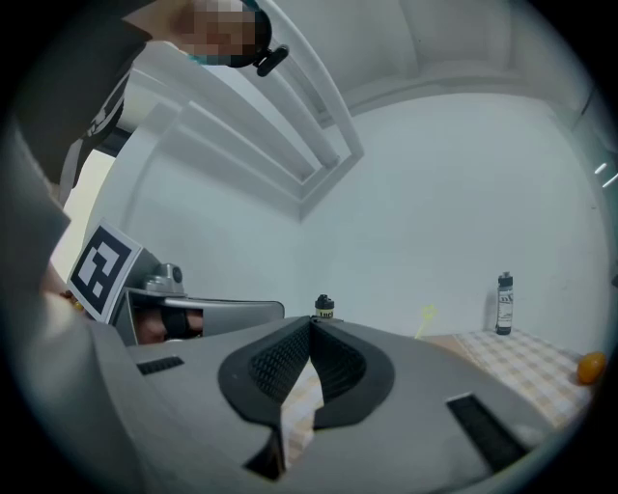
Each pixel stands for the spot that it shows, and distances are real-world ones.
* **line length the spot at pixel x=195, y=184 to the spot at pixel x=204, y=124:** 37.6 centimetres.
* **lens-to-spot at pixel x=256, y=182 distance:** 81.3 centimetres.
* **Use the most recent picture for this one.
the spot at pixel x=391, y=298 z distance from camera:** 65.4 centimetres.
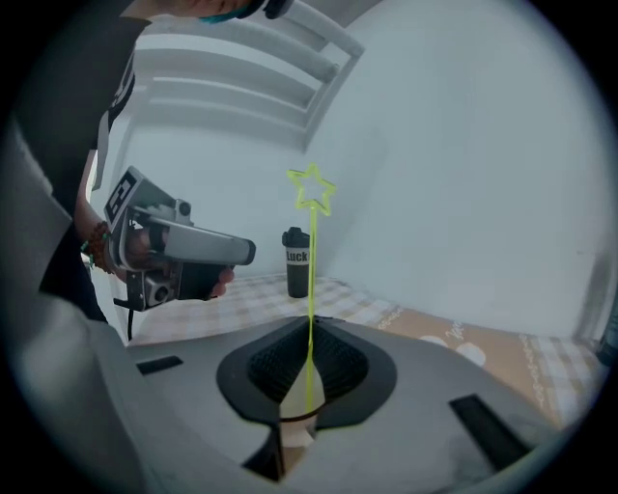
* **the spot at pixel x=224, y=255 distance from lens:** 11.2 centimetres.
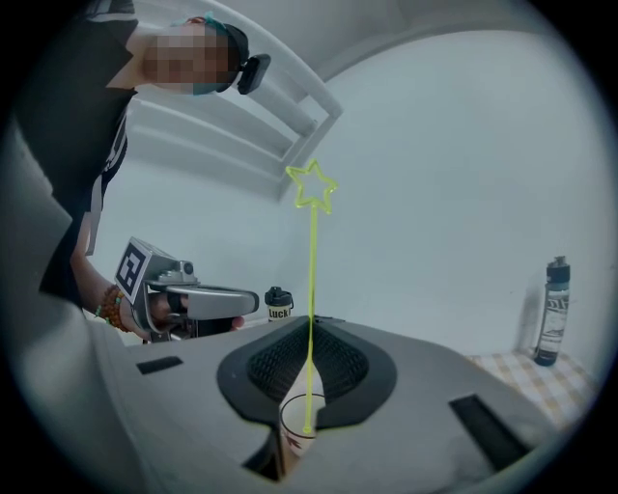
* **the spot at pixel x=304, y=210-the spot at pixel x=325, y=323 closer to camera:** The spot at pixel x=325, y=323.
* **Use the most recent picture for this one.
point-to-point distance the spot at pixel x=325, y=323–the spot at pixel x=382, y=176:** 57.2 centimetres.
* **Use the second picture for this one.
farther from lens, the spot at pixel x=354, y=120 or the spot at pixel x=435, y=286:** The spot at pixel x=354, y=120.
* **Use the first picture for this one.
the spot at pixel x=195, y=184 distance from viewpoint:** 52.4 centimetres.
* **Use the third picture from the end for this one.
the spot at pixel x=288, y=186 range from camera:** 104.8 centimetres.
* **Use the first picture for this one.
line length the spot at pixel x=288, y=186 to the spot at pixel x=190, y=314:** 108.7 centimetres.
